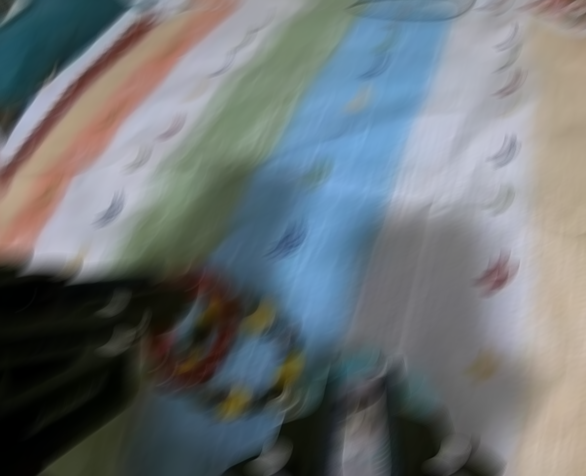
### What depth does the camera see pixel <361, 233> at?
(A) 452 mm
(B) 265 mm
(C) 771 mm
B

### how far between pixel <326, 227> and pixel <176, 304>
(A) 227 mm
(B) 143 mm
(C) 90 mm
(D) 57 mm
B

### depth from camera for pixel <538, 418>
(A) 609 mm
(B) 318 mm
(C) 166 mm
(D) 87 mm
C

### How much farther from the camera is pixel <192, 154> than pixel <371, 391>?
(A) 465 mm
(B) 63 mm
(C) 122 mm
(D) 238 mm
D

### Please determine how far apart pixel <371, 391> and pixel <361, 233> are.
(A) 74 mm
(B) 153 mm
B

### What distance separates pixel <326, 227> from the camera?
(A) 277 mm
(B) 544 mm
A

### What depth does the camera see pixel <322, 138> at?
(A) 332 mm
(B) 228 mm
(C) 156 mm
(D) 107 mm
A

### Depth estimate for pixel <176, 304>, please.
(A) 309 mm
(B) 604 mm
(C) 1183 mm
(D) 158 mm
D

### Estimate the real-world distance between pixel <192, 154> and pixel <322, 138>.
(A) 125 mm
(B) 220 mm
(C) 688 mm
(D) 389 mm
A

